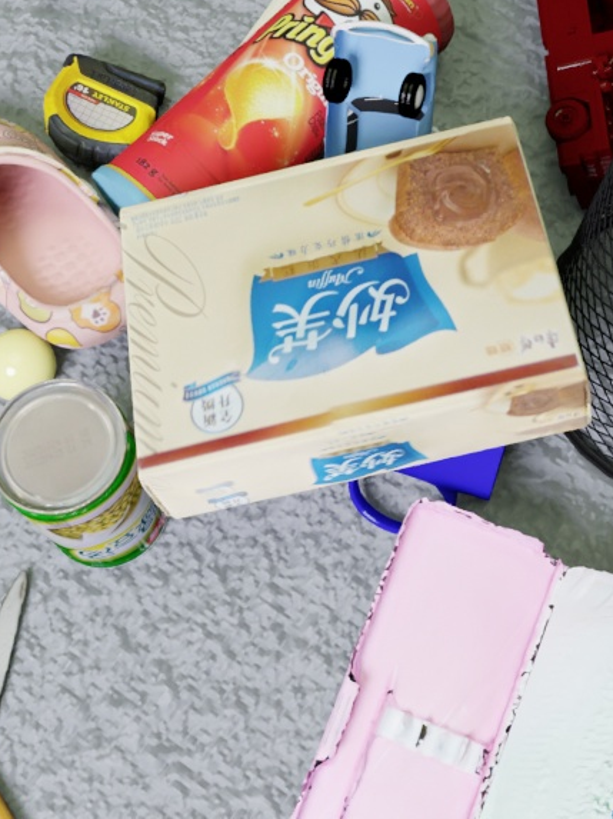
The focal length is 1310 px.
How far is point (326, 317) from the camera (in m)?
0.605
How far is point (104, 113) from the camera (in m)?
0.764
